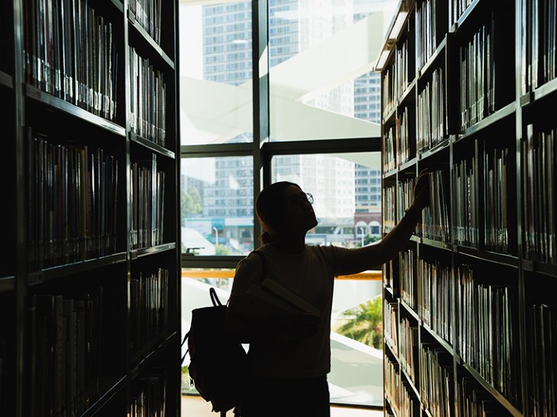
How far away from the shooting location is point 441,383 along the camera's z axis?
2.05m

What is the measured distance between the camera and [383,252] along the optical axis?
2.15m

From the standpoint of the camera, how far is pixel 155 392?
222 centimetres

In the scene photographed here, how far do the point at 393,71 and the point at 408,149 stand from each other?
2.47 feet

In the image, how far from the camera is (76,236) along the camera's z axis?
4.72ft

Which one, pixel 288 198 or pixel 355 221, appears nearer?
pixel 288 198

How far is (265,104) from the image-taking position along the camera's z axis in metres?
4.07

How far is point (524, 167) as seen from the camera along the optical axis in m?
1.19

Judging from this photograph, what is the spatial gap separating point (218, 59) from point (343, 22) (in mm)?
1056

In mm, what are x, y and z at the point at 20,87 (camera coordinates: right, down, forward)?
(-570, -267, 1091)

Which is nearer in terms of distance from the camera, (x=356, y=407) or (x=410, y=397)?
(x=410, y=397)

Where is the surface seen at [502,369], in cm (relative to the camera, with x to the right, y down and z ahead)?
(61, 44, 137)

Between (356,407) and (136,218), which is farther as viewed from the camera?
(356,407)

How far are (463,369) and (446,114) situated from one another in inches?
37.0

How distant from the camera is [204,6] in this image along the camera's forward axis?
13.6 feet

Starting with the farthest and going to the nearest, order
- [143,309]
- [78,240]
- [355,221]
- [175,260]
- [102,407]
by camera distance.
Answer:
[355,221] > [175,260] > [143,309] > [102,407] > [78,240]

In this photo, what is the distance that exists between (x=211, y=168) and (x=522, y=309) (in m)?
3.18

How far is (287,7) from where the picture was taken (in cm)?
407

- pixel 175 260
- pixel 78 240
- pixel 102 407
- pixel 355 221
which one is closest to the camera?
pixel 78 240

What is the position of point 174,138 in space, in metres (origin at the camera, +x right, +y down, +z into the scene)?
(-0.53, -0.35, 2.51)

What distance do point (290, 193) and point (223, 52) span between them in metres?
2.46

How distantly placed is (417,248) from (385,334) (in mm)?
1317

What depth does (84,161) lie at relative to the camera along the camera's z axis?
147 centimetres
